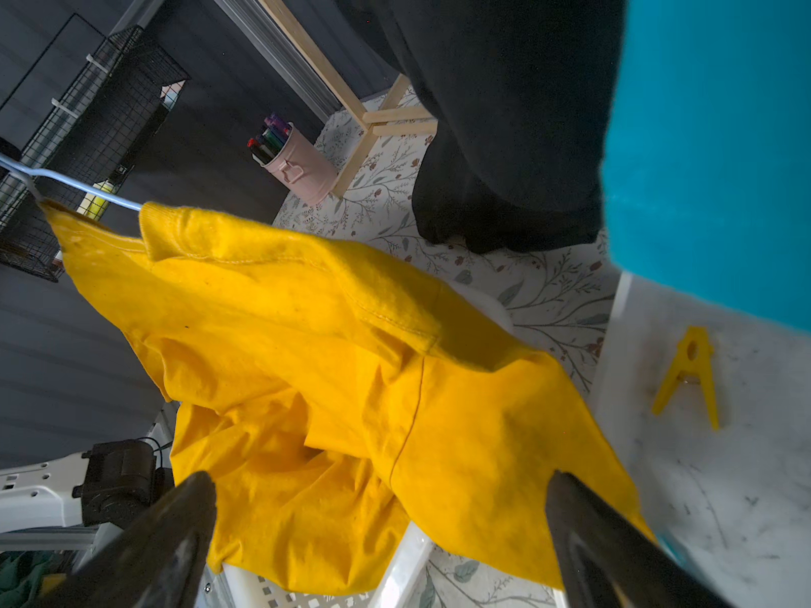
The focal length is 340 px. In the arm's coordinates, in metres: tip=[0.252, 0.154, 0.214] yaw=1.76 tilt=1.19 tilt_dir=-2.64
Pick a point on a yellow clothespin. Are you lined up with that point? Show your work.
Yellow clothespin: pixel (692, 359)
Going straight down, the gripper lands at: (567, 532)
Offset right in the picture: about 0.100 m
Offset up in the picture: about 0.083 m
Picture right, in the arm's axes = (cos(yaw), sin(yaw)) = (cos(1.76), sin(1.76)) = (-0.188, 0.982)
Picture up, in the arm's axes = (-sin(yaw), cos(yaw)) = (-0.982, -0.188)
Move = offset right * picture right + offset up * picture up = 0.100 * (-0.188, 0.982) + 0.083 * (-0.982, -0.188) = (-0.100, 0.083) m
Target = tip + move = (0.252, 0.154) + (-0.100, 0.083) = (0.152, 0.237) m
Length of the move = sqrt((-0.100)^2 + 0.083^2) = 0.130 m
Lined up (within 0.02 m)? 0.130 >= 0.02, so no
